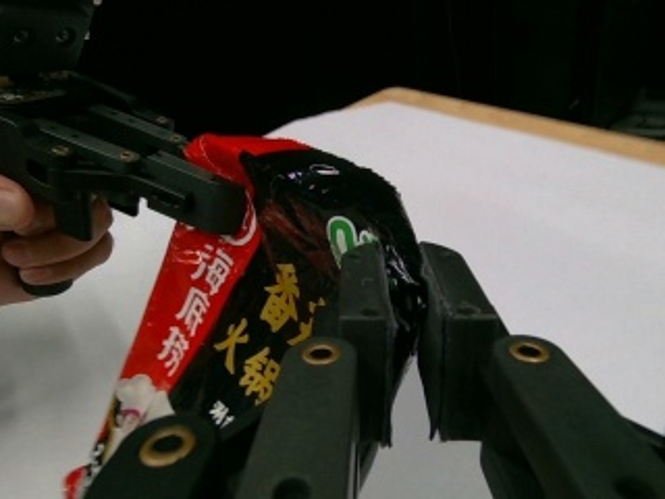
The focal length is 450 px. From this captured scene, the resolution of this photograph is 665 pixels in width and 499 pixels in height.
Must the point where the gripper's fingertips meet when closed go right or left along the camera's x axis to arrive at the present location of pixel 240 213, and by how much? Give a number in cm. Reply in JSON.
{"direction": "left", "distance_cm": 5.4}

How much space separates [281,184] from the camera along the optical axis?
161mm

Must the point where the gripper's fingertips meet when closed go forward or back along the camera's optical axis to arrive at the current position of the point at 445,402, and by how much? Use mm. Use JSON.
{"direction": "back", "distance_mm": 34}

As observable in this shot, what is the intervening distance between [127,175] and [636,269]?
295mm

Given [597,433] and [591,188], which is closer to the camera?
[597,433]

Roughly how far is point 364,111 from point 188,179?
0.435 m

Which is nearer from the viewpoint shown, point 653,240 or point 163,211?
point 163,211

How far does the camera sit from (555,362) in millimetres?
64

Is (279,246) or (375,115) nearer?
(279,246)

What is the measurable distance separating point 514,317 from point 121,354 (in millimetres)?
260

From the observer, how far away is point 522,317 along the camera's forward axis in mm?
266

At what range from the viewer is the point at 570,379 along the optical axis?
6.0 cm

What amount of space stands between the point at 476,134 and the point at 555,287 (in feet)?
0.791

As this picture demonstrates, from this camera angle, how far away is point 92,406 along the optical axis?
0.284 meters

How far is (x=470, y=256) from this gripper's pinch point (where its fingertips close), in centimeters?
22.3

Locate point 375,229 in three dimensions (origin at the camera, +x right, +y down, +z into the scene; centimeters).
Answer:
(1.1, -0.5, 11.4)

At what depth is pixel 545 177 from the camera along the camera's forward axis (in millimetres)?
380

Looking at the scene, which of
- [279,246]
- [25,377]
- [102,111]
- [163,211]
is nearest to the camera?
[279,246]

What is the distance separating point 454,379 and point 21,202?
178mm

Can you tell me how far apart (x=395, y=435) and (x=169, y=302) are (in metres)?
0.126

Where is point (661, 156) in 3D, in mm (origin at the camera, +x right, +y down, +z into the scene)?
(288, -81, 374)

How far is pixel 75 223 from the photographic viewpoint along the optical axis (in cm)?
19.8

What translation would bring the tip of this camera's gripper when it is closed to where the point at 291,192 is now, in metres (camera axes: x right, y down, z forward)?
(-0.029, -0.025, 0.039)

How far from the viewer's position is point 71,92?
8.27 inches

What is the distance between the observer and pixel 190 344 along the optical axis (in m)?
0.197

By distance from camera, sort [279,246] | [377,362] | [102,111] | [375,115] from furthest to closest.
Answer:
[375,115]
[102,111]
[279,246]
[377,362]

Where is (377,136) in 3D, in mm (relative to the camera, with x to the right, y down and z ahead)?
(52, -129, 513)
